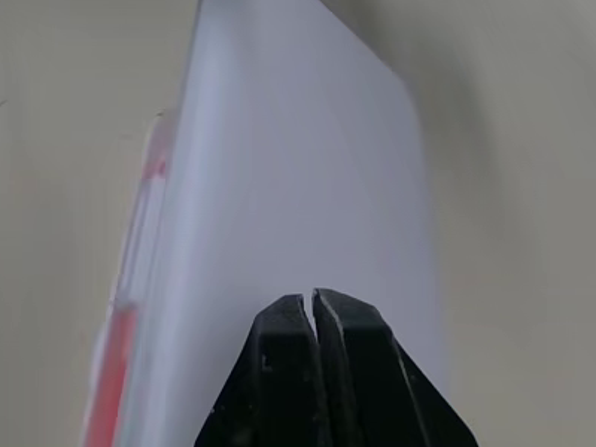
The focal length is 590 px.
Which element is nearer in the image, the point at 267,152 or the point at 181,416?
the point at 181,416

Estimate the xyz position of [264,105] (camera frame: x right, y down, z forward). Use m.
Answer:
(-0.007, -0.025, 0.123)

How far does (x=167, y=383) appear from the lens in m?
0.087

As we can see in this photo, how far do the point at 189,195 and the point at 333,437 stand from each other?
55mm

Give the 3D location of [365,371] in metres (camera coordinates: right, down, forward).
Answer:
(0.008, 0.017, 0.069)

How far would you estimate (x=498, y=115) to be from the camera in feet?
0.700

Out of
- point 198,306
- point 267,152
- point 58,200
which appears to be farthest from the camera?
point 58,200

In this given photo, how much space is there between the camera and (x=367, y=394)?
67mm

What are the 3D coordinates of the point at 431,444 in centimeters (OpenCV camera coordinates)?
(1.4, 2.4, 6.2)

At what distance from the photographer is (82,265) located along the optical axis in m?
0.181

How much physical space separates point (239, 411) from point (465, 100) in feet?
0.585

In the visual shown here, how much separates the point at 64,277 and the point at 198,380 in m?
0.107

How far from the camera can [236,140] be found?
4.51 inches

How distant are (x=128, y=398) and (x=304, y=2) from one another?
4.33 inches

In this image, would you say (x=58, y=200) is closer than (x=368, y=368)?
No

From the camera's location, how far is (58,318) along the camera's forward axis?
0.563ft

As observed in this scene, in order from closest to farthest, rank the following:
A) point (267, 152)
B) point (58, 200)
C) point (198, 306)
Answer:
point (198, 306) < point (267, 152) < point (58, 200)

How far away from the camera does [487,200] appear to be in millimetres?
190

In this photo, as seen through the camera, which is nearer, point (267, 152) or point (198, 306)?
point (198, 306)

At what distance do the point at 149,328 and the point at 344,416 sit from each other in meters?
0.041

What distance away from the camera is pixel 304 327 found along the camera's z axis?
7.7 centimetres

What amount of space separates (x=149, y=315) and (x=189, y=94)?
4.8 centimetres

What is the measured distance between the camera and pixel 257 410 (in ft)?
0.211
